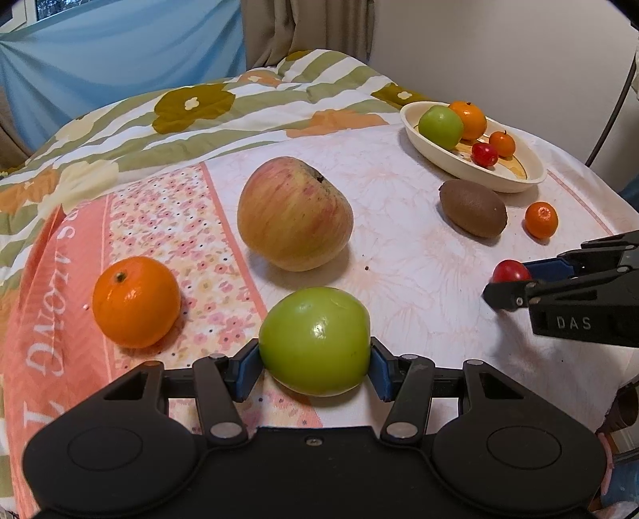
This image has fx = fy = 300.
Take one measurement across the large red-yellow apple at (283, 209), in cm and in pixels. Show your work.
Real span: about 6.9 cm
Edge pixels: (245, 183), (342, 250)
Apparent span = sqrt((342 - 245)^2 + (250 - 183)^2) = 118 px
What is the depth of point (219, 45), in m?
1.030
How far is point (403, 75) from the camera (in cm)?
111.9
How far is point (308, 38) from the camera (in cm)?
96.9
